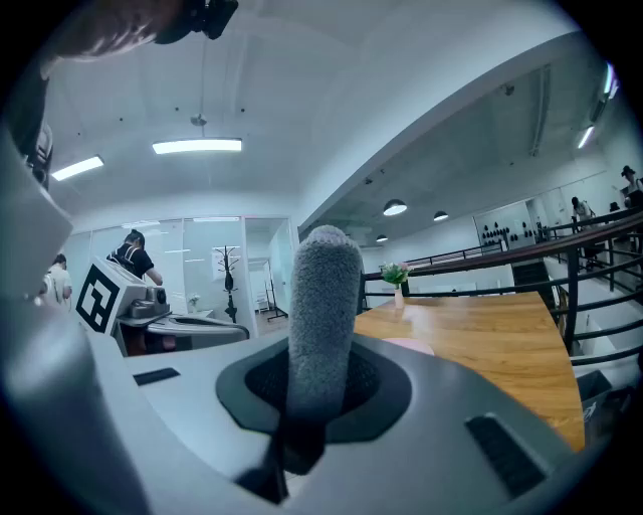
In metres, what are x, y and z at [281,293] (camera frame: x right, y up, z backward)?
(-1.115, -1.100, -4.048)

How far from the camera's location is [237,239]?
2573 mm

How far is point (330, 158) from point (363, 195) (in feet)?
7.851

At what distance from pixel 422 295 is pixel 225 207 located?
3.254 m

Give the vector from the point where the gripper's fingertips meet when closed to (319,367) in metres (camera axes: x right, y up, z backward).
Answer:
(0.006, -0.003, 0.043)

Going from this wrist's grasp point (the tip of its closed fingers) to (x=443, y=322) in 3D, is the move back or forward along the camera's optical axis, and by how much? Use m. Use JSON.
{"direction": "forward", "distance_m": 0.450}

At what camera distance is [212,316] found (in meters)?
2.034

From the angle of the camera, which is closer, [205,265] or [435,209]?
[205,265]

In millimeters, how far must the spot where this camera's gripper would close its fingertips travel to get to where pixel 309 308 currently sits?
50

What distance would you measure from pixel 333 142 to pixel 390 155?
105.2cm

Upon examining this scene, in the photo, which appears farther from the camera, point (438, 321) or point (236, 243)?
point (236, 243)

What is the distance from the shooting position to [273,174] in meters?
3.087

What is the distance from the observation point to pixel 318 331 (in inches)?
2.56

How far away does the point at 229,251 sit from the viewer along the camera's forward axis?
2.459m

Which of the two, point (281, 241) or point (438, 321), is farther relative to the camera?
point (281, 241)

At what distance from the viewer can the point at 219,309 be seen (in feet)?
7.191

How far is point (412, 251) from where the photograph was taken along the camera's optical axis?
5686mm

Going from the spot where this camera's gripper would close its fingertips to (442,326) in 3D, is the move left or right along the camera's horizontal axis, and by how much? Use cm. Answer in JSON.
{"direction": "right", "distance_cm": 54.3}

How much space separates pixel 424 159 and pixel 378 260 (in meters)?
4.820

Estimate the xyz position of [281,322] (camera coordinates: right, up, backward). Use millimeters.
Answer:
(-1039, -1781, -3647)

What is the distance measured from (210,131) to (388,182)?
4.066 m

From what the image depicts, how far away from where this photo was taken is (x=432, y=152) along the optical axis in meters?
2.491

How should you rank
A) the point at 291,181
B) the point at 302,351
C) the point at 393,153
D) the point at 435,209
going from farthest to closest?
the point at 435,209
the point at 291,181
the point at 393,153
the point at 302,351

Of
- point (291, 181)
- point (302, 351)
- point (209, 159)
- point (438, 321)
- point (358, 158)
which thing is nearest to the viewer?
point (302, 351)

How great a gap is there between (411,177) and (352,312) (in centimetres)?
454.1

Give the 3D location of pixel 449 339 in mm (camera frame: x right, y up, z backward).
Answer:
(477, -321, -420)

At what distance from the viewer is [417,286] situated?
5248 mm
